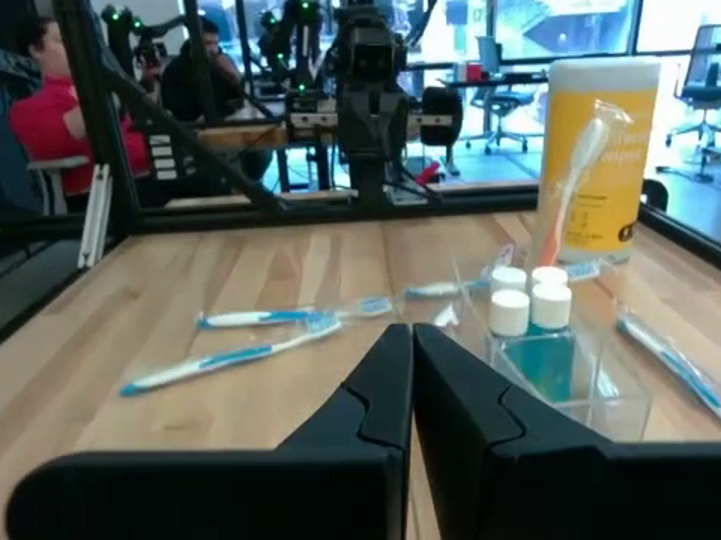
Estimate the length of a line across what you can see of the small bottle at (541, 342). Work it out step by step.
Physical span ≈ 3.5 cm
Edge pixels: (518, 342), (574, 342)
Apparent span = 574 − 518 = 56 px
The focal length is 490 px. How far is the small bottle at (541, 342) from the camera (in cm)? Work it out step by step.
Distance = focal length × physical span / apparent span = 490 × 3.5 / 56 = 30.6 cm
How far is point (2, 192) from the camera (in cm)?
76.2
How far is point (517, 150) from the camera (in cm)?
451.9
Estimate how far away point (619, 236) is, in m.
0.54
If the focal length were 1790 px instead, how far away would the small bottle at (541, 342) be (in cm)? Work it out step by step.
Distance = focal length × physical span / apparent span = 1790 × 3.5 / 56 = 111.9 cm
